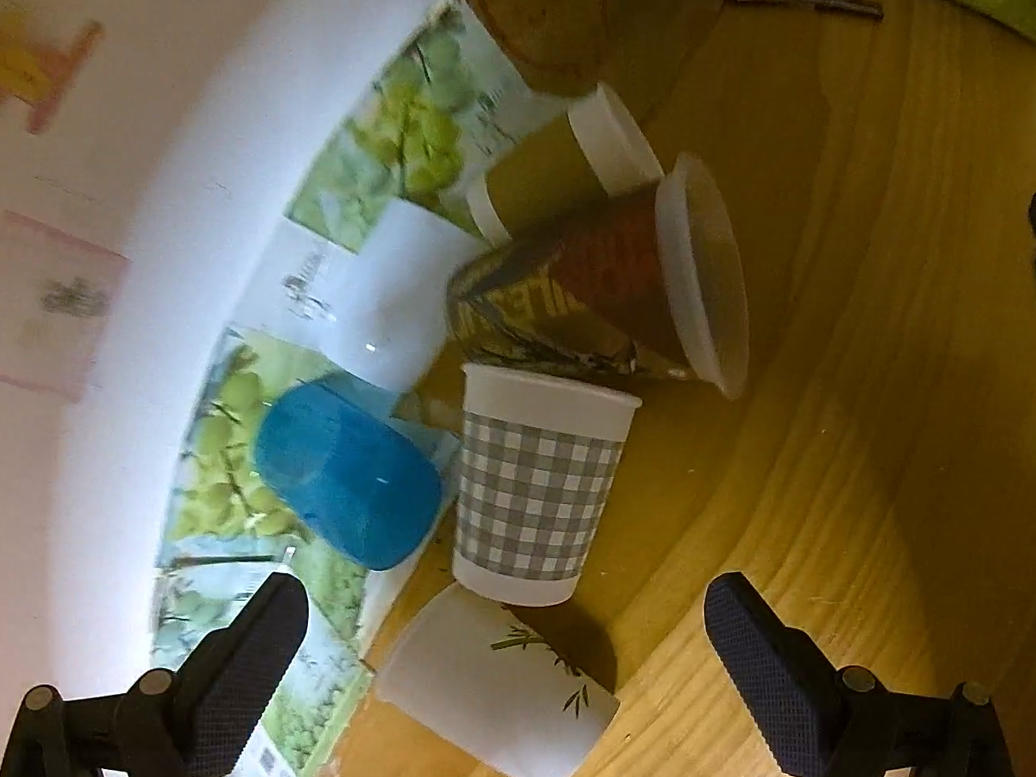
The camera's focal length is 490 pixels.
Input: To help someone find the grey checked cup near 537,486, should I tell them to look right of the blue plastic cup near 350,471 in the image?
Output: Yes.
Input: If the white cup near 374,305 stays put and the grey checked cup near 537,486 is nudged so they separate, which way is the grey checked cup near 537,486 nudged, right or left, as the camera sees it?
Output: Right.
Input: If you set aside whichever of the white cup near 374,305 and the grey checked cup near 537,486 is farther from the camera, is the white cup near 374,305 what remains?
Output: No.
